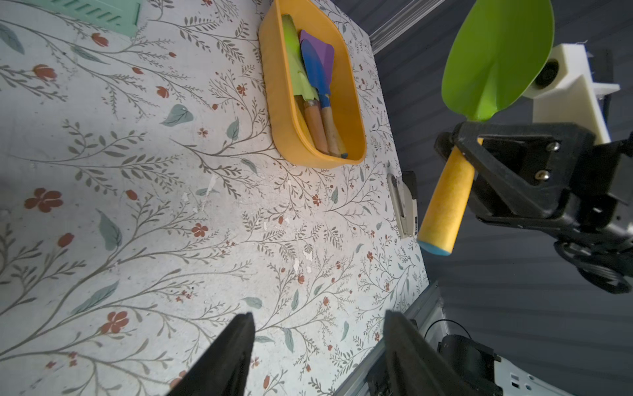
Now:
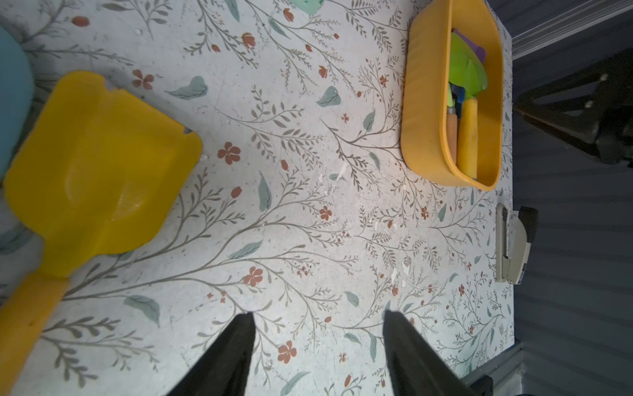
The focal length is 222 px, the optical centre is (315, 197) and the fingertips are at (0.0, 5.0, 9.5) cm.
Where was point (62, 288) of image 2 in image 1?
out of view
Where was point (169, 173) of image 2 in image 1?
out of view
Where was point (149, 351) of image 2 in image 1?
out of view
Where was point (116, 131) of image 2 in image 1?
out of view
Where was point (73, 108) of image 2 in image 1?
out of view
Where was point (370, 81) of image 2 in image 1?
[225, 92]
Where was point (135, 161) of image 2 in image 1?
out of view
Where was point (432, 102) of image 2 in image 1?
[283, 99]
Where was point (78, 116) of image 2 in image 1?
out of view
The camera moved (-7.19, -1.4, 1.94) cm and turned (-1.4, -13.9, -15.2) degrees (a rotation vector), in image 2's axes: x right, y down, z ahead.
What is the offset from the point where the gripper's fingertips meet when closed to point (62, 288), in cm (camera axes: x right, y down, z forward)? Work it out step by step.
In image 1: out of view, so can't triangulate
Estimated depth ≈ 11.5 cm
Right of the camera ≈ -13.2 cm
Down from the camera ≈ 4.4 cm
Offset = (right, down, depth) - fingertips = (-13.2, 4.4, 11.5) - (0.0, 5.0, 9.5) = (-13.2, -0.6, 2.0) cm
Between the fingers? no
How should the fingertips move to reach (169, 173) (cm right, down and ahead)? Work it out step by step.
In image 1: out of view, so can't triangulate
Estimated depth ≈ 14.1 cm
Right of the camera = (x - centre x) * depth / focal length = (169 - 315) * 14.1 / 222 = -9.3 cm
Down from the camera = (y - centre y) * depth / focal length = (173 - 197) * 14.1 / 222 = -1.5 cm
Offset = (right, down, depth) - fingertips = (-9.3, -1.5, 14.1) - (0.0, 5.0, 9.5) = (-9.3, -6.5, 4.6) cm
Between the fingers? no
